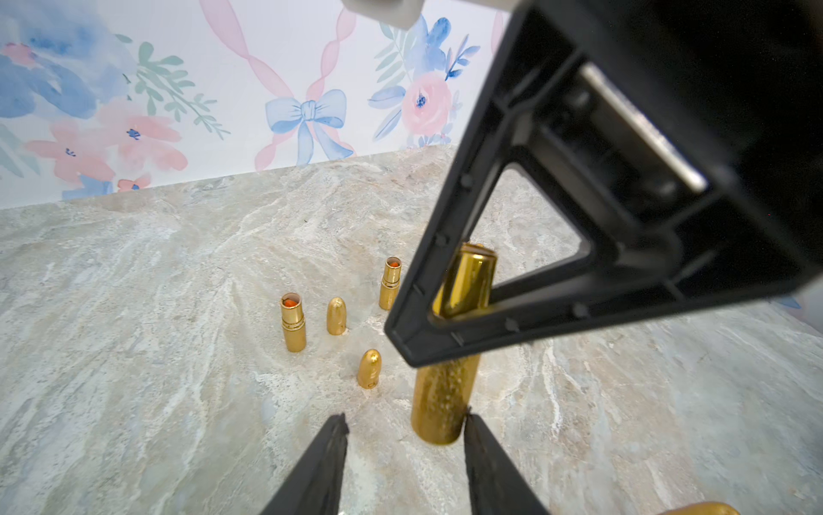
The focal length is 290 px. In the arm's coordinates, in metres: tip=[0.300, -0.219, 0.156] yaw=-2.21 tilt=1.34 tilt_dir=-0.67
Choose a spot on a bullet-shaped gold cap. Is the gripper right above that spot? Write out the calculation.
Bullet-shaped gold cap: pixel (335, 313)
Going straight down, the gripper lands at: (406, 424)
Error right in the picture ≈ -0.049 m
Error up in the picture ≈ 0.138 m
Picture right, in the arm's axes = (cos(yaw), sin(yaw)) = (cos(-2.21), sin(-2.21)) = (-0.597, -0.803)
Picture up, in the arm's axes = (-sin(yaw), cos(yaw)) = (0.803, -0.597)
Move = error right × picture right + error up × picture up = -0.049 × (-0.597, -0.803) + 0.138 × (0.803, -0.597) = (0.140, -0.043) m
Target = tip + move = (0.300, -0.219) + (0.140, -0.043) = (0.440, -0.262) m
Distance to move = √(0.140² + (-0.043)²) = 0.146 m
Lined up (within 0.02 m)? 0.146 ≥ 0.02, so no
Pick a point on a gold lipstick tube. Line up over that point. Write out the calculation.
Gold lipstick tube: pixel (289, 303)
Going straight down, the gripper lands at: (406, 424)
Error right in the picture ≈ -0.082 m
Error up in the picture ≈ 0.119 m
Picture right, in the arm's axes = (cos(yaw), sin(yaw)) = (cos(-2.21), sin(-2.21)) = (-0.597, -0.803)
Picture up, in the arm's axes = (-sin(yaw), cos(yaw)) = (0.803, -0.597)
Move = error right × picture right + error up × picture up = -0.082 × (-0.597, -0.803) + 0.119 × (0.803, -0.597) = (0.145, -0.005) m
Target = tip + move = (0.300, -0.219) + (0.145, -0.005) = (0.445, -0.224) m
Distance to move = √(0.145² + (-0.005)²) = 0.145 m
Already lined up (within 0.02 m)? 0.145 ≥ 0.02, so no
